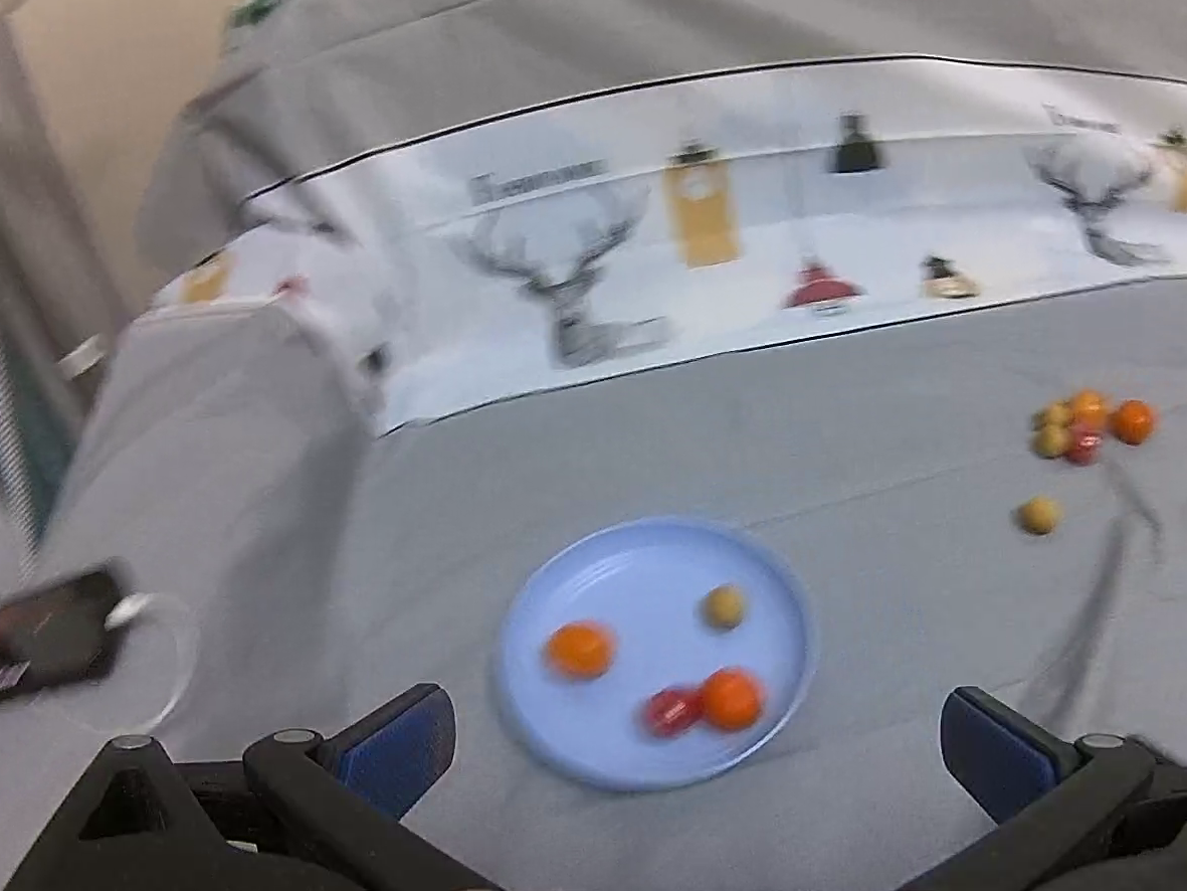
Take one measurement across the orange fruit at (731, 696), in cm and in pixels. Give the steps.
True size: about 3.7 cm
Opposite edges: (731, 668), (731, 730)
Size in the image = 730 - 668 = 62 px
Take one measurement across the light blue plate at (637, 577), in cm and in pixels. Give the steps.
True size: about 20.0 cm
Opposite edges: (500, 686), (811, 621)
Size in the image = sqrt((811 - 500)^2 + (686 - 621)^2) = 318 px
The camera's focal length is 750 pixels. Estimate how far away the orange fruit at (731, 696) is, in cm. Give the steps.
Distance = focal length * true size / size in the image = 750 * 3.7 / 62 = 44.8 cm
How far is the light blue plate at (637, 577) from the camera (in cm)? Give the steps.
Distance = focal length * true size / size in the image = 750 * 20.0 / 318 = 47.2 cm
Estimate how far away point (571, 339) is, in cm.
72.9
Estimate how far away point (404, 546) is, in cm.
56.2
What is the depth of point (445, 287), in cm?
70.6
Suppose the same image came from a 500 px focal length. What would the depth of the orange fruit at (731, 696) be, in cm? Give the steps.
Distance = focal length * true size / size in the image = 500 * 3.7 / 62 = 29.8 cm
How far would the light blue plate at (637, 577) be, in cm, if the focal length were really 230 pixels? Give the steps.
Distance = focal length * true size / size in the image = 230 * 20.0 / 318 = 14.5 cm
